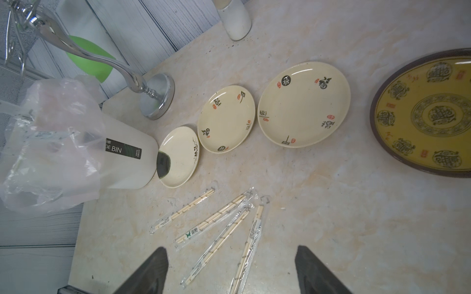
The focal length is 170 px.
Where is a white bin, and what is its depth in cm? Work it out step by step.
Pixel: (127, 157)
Edges: (130, 126), (131, 188)
Size in the image = sqrt((131 - 130)^2 + (188 - 126)^2) = 62 px
Real size: about 15.3 cm
Depth = focal length * real size / size in the image = 170 * 15.3 / 62 = 42.0 cm
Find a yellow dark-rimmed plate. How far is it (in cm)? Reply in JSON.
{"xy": [428, 114], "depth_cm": 20.9}
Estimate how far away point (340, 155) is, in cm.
25.3
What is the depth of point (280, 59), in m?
0.34
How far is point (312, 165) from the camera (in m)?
0.27
